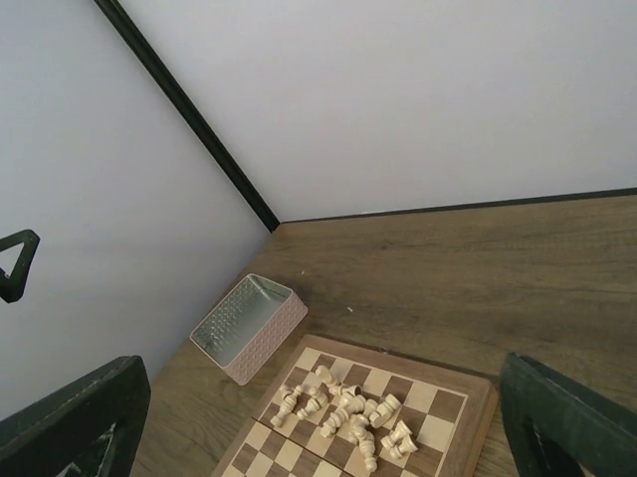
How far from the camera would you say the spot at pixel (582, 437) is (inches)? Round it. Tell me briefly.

From the lens, the spot at pixel (582, 437) is about 3 inches away.

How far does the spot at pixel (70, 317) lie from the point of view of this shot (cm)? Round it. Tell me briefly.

Looking through the camera, the spot at pixel (70, 317) is about 74 centimetres away.

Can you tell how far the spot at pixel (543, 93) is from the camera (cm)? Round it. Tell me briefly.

The distance between the lens and the spot at pixel (543, 93) is 52 centimetres.

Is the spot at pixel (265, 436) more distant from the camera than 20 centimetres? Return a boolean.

true

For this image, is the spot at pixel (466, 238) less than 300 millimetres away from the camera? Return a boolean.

false

